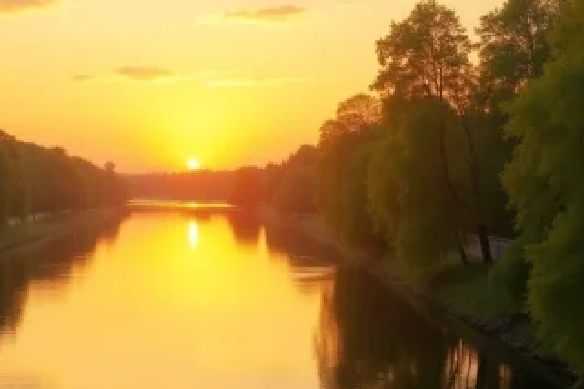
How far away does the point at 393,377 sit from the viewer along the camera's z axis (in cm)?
4138

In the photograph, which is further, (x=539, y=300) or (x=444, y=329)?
(x=444, y=329)

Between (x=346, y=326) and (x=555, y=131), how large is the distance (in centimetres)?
2348

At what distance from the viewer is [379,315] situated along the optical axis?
60931 millimetres

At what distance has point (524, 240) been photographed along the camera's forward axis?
132ft

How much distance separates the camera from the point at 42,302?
2609 inches

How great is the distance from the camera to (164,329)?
5479cm

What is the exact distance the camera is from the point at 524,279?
43652 millimetres

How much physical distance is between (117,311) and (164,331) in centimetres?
898

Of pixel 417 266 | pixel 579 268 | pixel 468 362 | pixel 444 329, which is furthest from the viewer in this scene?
pixel 417 266

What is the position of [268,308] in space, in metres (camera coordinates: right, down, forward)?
(-1.48, 7.10, 65.22)

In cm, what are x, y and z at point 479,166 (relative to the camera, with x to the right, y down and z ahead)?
(1160, -174, 6564)

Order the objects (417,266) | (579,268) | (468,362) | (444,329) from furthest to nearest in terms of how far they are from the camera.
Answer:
(417,266) → (444,329) → (468,362) → (579,268)

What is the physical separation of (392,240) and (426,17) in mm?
15255

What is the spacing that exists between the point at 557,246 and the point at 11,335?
28.8 m

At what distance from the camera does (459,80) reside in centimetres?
6711

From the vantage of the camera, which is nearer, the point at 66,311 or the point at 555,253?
the point at 555,253

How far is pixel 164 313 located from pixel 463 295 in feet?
57.9

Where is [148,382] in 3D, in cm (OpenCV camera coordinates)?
(-547, 717, 3948)

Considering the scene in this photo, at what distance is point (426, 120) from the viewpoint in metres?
64.7

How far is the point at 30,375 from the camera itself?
132ft

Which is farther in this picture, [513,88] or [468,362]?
[513,88]

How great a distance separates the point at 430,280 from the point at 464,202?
8.11 metres
